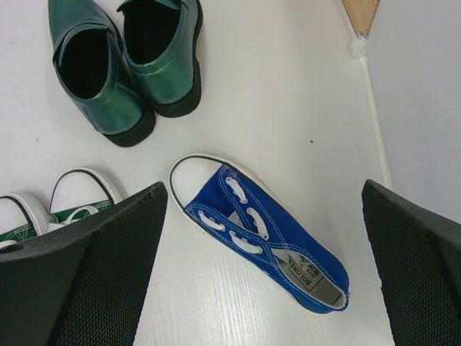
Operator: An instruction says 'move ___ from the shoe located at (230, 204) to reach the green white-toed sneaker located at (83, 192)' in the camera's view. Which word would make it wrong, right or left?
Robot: Right.
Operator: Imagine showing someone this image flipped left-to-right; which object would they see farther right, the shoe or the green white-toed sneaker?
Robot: The green white-toed sneaker.
